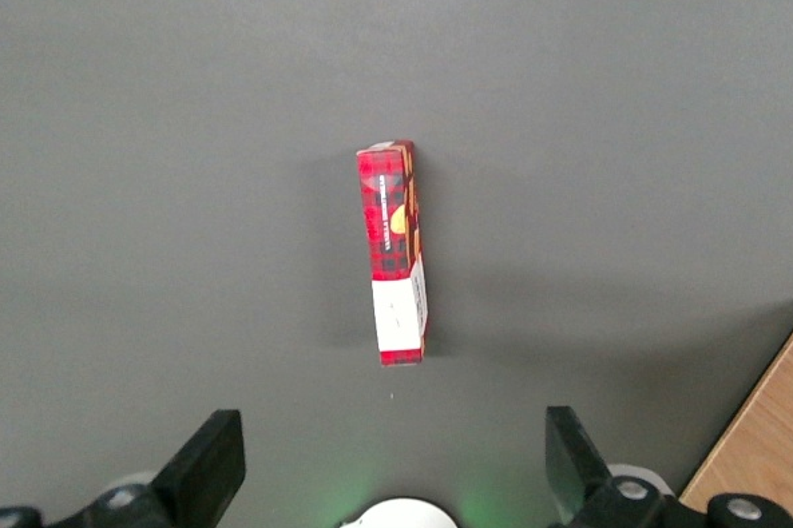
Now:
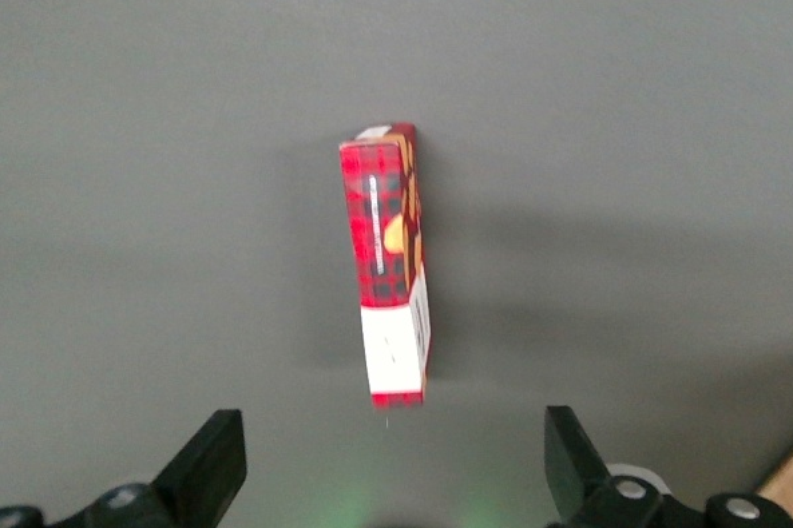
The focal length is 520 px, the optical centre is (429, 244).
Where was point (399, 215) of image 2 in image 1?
[402, 206]
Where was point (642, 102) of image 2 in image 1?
[589, 121]
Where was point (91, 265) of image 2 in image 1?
[146, 261]
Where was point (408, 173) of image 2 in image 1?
[408, 176]
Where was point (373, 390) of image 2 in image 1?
[382, 350]
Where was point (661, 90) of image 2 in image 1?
[603, 111]
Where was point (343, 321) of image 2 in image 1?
[355, 304]
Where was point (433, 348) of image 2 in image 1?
[430, 324]
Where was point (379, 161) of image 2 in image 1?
[387, 163]
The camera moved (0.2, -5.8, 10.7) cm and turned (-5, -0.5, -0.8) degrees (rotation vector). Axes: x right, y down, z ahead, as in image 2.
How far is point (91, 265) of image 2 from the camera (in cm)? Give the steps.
In image 1: (146, 261)
Lens distortion: small
Without the rotation = (146, 261) rotated by (5, 0.5, 0.8) degrees = (152, 212)
Disparity in x = 152 - 91 = 61 px
Pixels from centre = 152 - 429 = -277 px
Depth = (focal length * move right - pixels from centre * move ahead) / disparity = (520 * 0.2 - (-277) * 10.7) / 61 = (104 - (-2963.9)) / 61 = 3067.9 / 61 = 50.3 cm
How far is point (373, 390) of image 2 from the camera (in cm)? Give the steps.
In image 1: (382, 350)
Lens distortion: small
Without the rotation = (382, 350) rotated by (5, 0.5, 0.8) degrees = (386, 303)
Disparity in y = 303 - 390 = -87 px
Pixels from centre = 303 - 244 = 59 px
Depth = (focal length * move down - pixels from centre * move ahead) / disparity = (520 * (-5.8) - 59 * 10.7) / (-87) = (-3016 - 631.3) / (-87) = -3647.3 / (-87) = 41.9 cm
